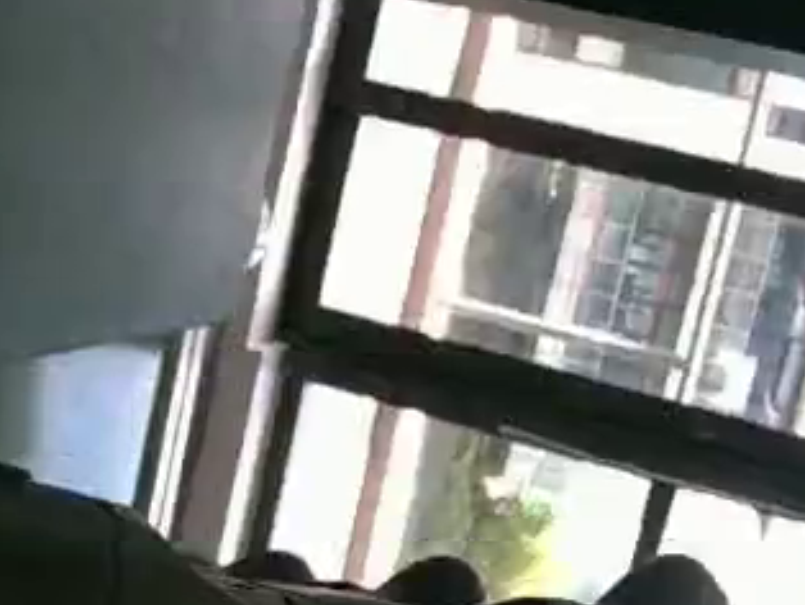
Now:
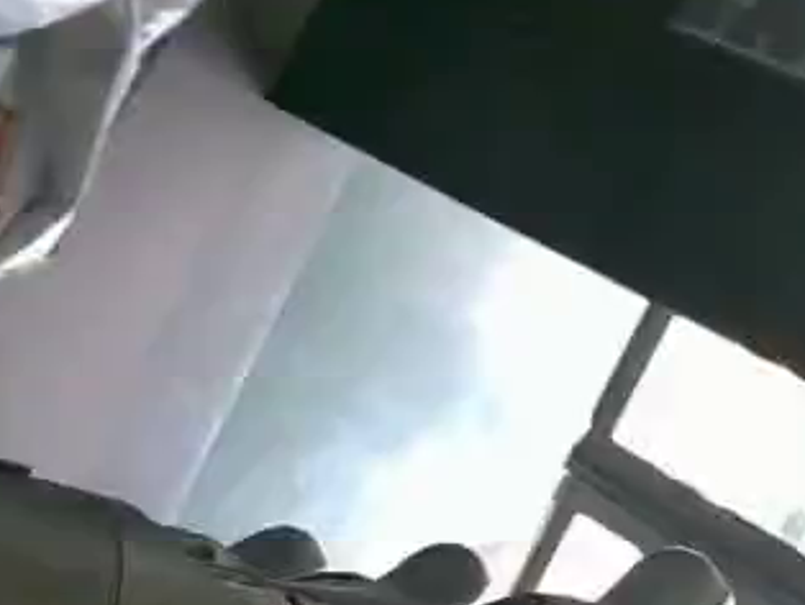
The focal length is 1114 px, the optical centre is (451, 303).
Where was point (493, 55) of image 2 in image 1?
out of view
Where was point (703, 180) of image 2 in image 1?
out of view
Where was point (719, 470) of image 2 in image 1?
[427, 304]
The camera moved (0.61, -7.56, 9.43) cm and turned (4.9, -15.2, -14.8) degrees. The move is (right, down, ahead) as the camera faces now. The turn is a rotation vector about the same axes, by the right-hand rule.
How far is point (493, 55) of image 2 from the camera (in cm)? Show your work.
In image 1: out of view, so can't triangulate
Depth by eye ≈ 25.5 cm
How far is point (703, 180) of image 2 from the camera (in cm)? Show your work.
In image 1: out of view, so can't triangulate
Depth by eye ≈ 22.7 cm
